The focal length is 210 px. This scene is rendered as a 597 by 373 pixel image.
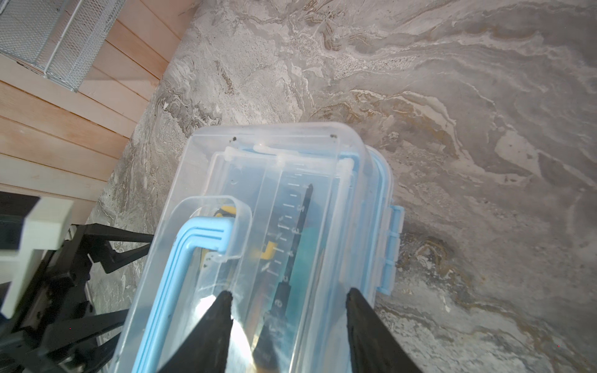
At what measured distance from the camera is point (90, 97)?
0.529m

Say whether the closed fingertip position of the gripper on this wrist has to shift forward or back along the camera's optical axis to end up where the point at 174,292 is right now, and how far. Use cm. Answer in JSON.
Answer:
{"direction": "forward", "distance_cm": 4.0}

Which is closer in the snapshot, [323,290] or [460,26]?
[323,290]

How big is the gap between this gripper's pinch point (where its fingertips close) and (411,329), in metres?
0.135

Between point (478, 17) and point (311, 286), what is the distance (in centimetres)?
28.0

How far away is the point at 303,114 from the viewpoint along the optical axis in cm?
27.7

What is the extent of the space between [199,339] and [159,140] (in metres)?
0.487

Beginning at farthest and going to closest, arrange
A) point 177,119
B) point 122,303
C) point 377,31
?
point 177,119 → point 122,303 → point 377,31

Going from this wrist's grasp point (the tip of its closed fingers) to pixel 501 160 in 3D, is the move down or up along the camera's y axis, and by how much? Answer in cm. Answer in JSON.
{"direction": "up", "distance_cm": 6.7}

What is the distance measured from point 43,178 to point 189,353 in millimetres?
741

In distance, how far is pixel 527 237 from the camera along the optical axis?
5.71 inches

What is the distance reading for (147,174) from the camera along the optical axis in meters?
0.449

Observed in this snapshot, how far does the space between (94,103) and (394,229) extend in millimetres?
728

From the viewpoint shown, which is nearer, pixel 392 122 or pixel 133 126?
pixel 392 122

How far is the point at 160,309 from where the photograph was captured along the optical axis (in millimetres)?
133

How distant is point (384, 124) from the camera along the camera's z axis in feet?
0.716

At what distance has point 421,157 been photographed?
192 mm

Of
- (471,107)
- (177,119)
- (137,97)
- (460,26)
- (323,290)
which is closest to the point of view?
(323,290)

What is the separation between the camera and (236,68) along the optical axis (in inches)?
15.24

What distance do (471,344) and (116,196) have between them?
640 millimetres

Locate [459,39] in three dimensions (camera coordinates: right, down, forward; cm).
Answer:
(17.2, -13.1, 20.3)

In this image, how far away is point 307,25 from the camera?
32.1cm

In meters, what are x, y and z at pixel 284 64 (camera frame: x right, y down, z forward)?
(0.001, -0.172, 0.323)

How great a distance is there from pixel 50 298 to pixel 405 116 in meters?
0.377

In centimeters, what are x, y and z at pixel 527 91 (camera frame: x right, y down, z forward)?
(19.6, -6.9, 16.7)

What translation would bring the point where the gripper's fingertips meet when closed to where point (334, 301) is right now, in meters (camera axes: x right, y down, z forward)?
(0.026, 0.004, 0.007)

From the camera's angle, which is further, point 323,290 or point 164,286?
point 164,286
